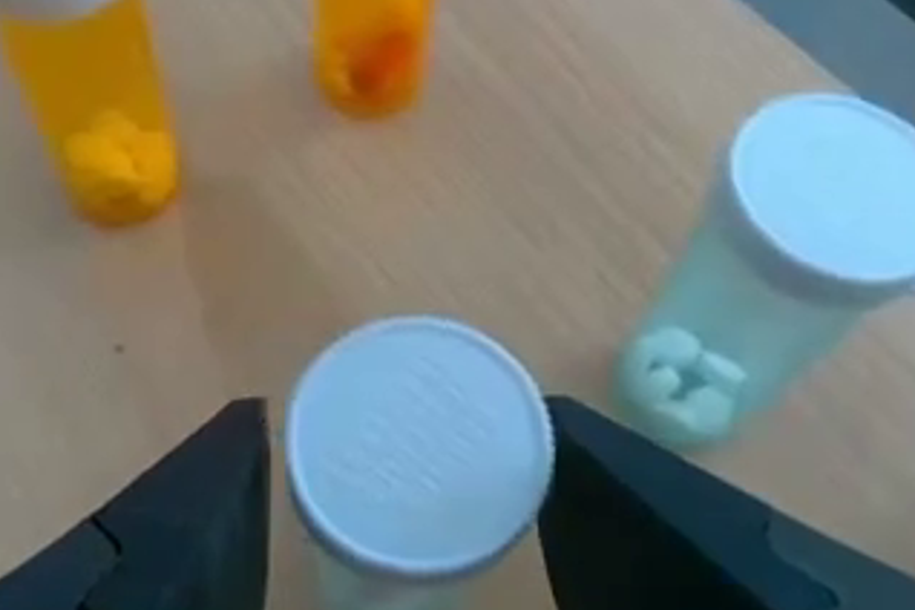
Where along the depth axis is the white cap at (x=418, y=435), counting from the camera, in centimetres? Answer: 9.0 centimetres
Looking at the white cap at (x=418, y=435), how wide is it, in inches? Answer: 1.0 inches
